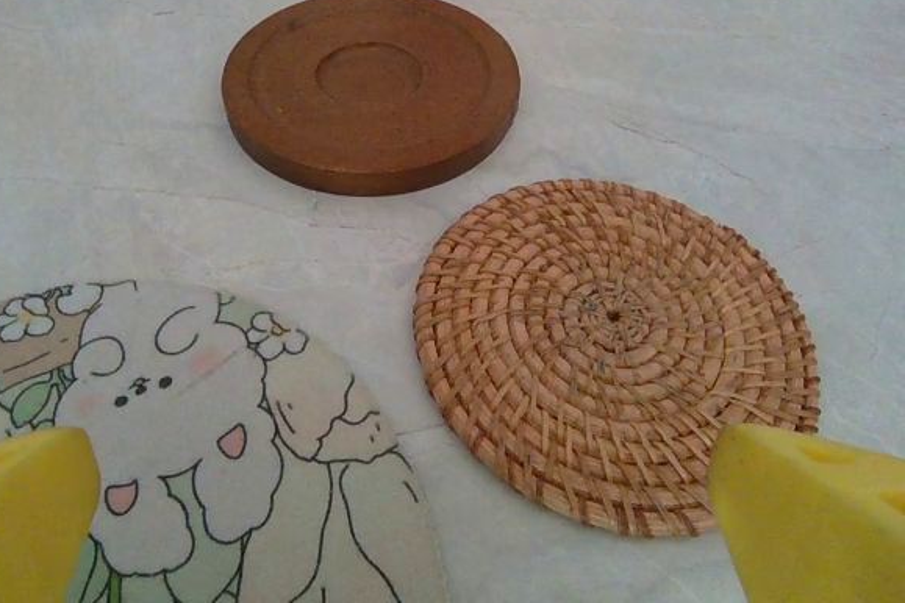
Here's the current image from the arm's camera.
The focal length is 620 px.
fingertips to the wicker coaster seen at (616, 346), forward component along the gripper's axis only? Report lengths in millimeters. About 65 millimeters, forward only.
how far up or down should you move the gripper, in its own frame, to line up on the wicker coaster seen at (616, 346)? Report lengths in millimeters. For the arm to point straight at the wicker coaster seen at (616, 346), its up/down shift in gripper coordinates is 27 millimeters down.
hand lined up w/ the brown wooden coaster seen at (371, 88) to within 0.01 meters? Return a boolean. False
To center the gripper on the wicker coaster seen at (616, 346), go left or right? Right, no doubt.
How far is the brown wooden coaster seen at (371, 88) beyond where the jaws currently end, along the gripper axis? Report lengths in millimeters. 159 millimeters.
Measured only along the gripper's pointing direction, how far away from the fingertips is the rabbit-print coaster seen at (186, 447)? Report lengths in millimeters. Something like 42 millimeters.
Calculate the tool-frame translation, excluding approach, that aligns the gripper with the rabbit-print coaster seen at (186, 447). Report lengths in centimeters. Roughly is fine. It's 5 centimeters left and 4 centimeters down in the gripper's frame.
